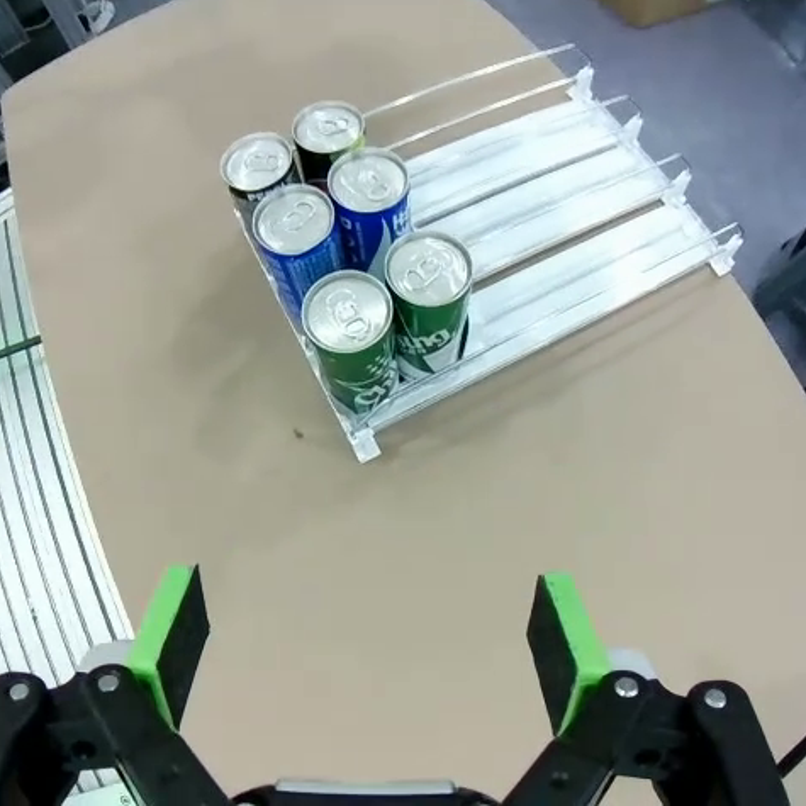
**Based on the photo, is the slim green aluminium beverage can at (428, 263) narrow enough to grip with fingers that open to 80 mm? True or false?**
true

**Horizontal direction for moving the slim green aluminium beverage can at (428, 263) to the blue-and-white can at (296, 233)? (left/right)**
left

